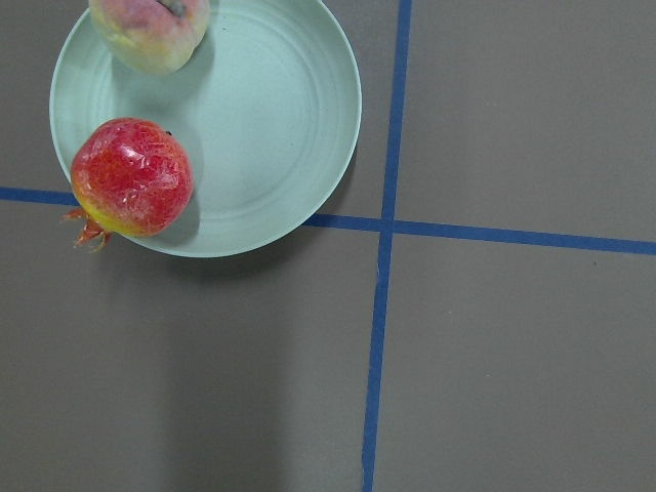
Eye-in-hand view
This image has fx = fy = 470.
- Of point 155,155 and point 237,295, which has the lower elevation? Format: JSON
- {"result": "point 237,295"}
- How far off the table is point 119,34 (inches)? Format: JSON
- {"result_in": 2.8}
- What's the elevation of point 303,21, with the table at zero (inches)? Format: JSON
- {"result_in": 0.6}
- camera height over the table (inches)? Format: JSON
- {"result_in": 14.8}
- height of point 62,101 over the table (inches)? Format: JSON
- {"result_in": 1.1}
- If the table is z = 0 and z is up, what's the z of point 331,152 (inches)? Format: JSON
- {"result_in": 0.7}
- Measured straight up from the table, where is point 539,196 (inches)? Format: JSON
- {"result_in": 0.0}
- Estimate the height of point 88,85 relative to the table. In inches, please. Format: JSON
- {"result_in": 0.7}
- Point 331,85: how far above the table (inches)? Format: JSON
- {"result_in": 0.6}
